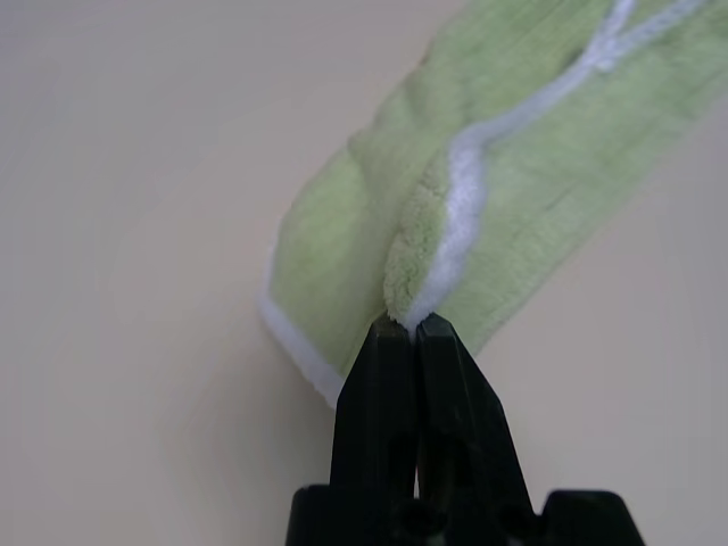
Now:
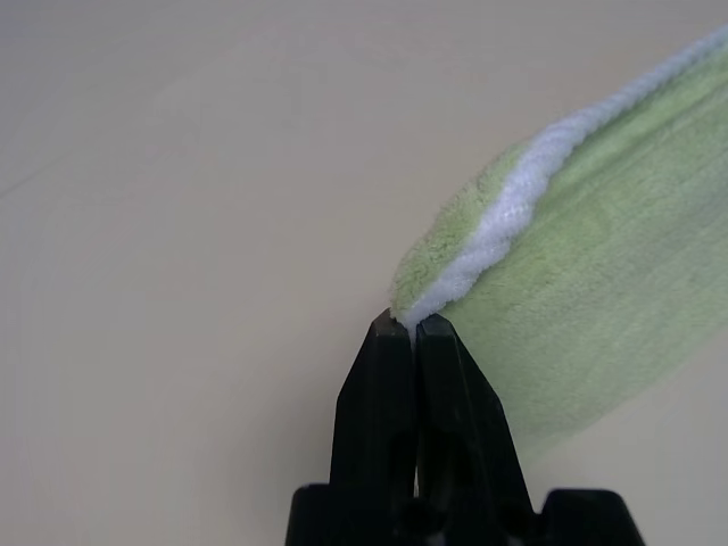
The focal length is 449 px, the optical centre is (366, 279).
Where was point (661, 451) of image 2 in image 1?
[500, 361]
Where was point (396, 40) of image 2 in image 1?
out of view
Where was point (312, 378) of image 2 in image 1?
[204, 344]
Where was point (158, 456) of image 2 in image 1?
[61, 440]
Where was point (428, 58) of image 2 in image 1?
[290, 18]
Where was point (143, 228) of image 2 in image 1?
[9, 216]
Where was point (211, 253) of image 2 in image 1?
[88, 235]
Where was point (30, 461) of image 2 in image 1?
out of view
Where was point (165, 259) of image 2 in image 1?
[39, 247]
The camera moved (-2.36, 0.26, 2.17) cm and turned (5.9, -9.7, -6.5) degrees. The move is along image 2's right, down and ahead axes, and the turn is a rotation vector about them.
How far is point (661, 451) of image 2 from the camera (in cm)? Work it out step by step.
In image 1: (500, 361)
Lens distortion: small
Without the rotation = (500, 361) rotated by (-5.9, 9.7, 6.5) degrees = (579, 438)
Disparity in x = 579 - 661 = -82 px
Pixels from centre = 579 - 366 = 213 px
Depth = (focal length · move right - pixels from centre · move ahead) / disparity = (449 · (-2.36) - 213 · 2.17) / (-82) = (-1059.64 - 462.21) / (-82) = -1521.85 / (-82) = 18.6 cm
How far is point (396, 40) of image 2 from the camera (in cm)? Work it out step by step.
In image 1: out of view, so can't triangulate
Estimated depth ≈ 34.3 cm
